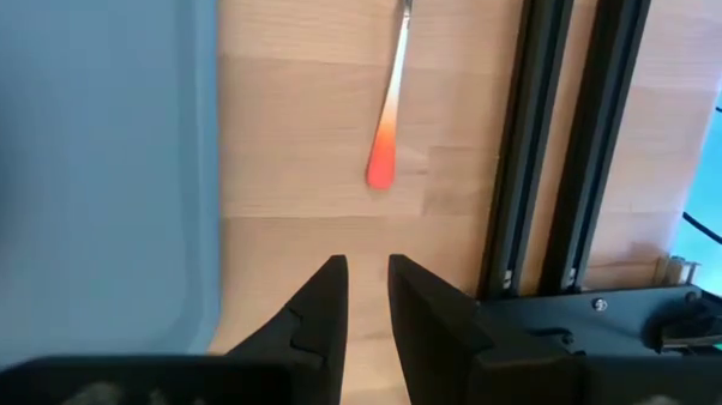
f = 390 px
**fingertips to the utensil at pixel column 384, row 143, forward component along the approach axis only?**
approximately 0.151 m

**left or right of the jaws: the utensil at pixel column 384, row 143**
right

